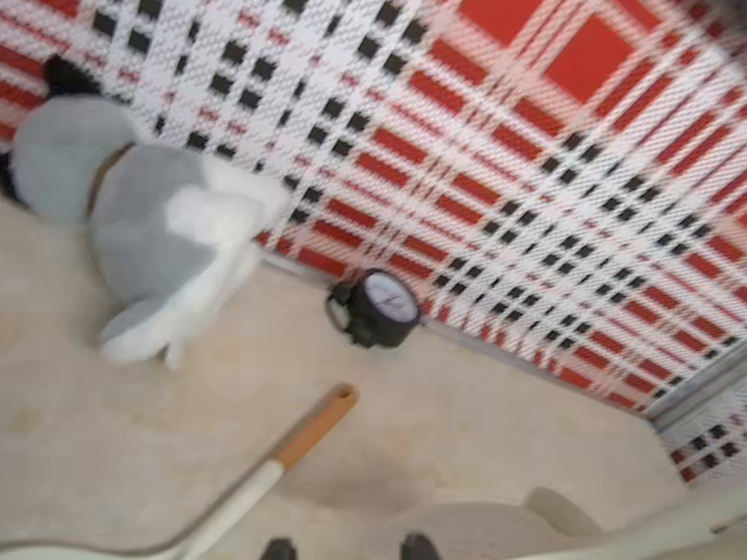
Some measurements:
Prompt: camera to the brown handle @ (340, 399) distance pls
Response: 47.5 cm.

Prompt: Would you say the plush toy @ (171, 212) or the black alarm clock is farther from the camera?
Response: The black alarm clock.

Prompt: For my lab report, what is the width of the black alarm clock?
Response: 9.6 cm.

